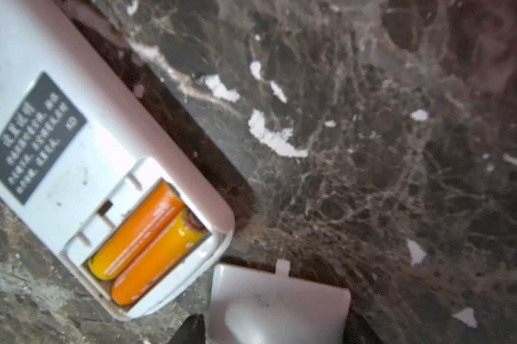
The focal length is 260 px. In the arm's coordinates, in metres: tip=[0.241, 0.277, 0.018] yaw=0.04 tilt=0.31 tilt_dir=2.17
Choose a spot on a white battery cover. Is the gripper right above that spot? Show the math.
White battery cover: at (280, 302)
Where the gripper would land: (268, 330)
Offset right in the picture ~ 0.005 m
Offset up in the picture ~ 0.013 m
Picture right, in the arm's axes = (cos(yaw), sin(yaw)) = (cos(0.04), sin(0.04)) = (0.999, 0.040)
Picture up, in the arm's axes = (-sin(yaw), cos(yaw)) = (-0.040, 0.999)
Move = offset right * picture right + offset up * picture up = 0.005 * (0.999, 0.040) + 0.013 * (-0.040, 0.999) = (0.004, 0.013) m
New position = tip + move = (0.241, 0.277) + (0.004, 0.013) = (0.245, 0.290) m
Length of the move = sqrt(0.004**2 + 0.013**2) = 0.014 m
Lined up (within 0.02 m)? 0.014 < 0.02, so yes
